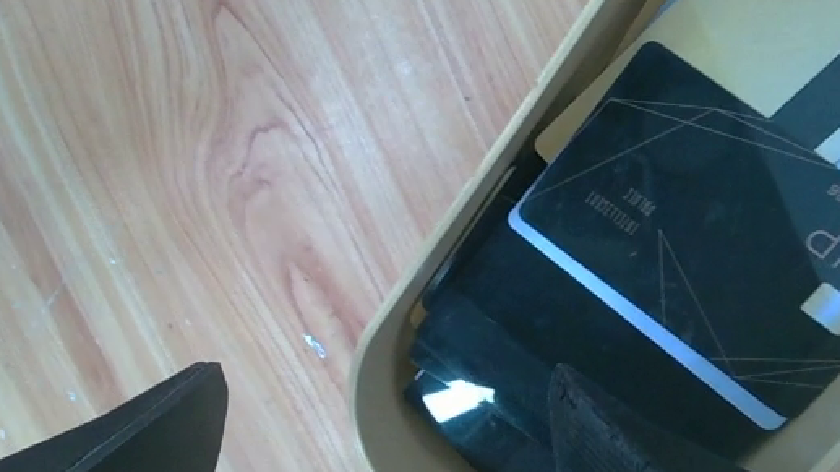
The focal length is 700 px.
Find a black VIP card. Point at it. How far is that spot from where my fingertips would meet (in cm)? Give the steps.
Where the fingertips would meet: pixel (379, 378), depth ≈ 14.9 cm
Black VIP card: pixel (730, 242), depth ≈ 17.0 cm
Forward = object depth - fingertip depth = 17.0 - 14.9 = 2.1 cm
Right of the fingertips ≈ 8.5 cm
Down from the fingertips ≈ -3.0 cm
Distance = √(forward² + right² + down²) = √(2.1² + 8.5² + (-3.0)²) = 9.3 cm
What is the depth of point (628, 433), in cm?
10.0
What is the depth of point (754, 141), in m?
0.166
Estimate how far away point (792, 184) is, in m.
0.165
